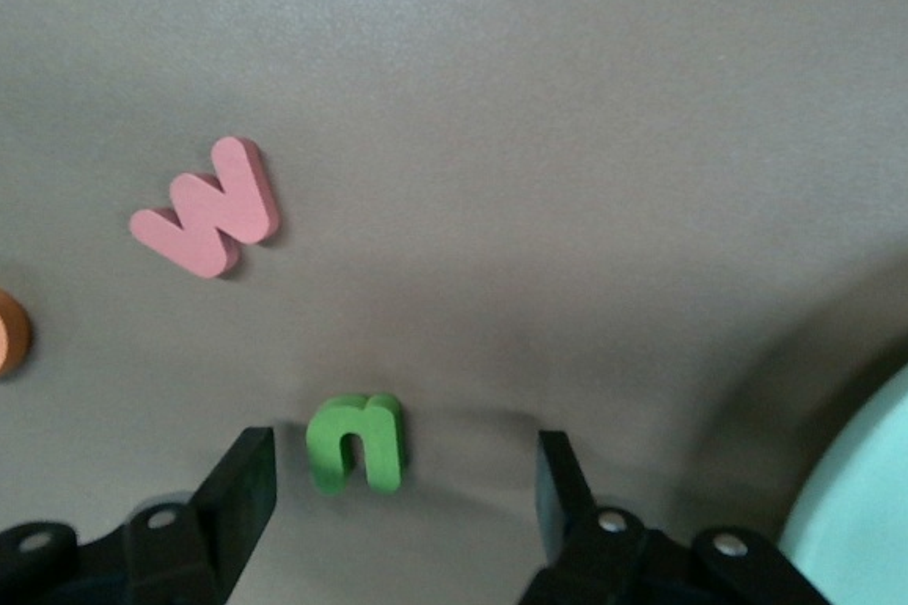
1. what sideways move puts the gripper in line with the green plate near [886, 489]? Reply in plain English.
Measured left/right from the fingertips, the green plate near [886, 489] sits 0.117 m to the right.
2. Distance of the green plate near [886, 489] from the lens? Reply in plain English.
The green plate near [886, 489] is at a depth of 0.147 m.
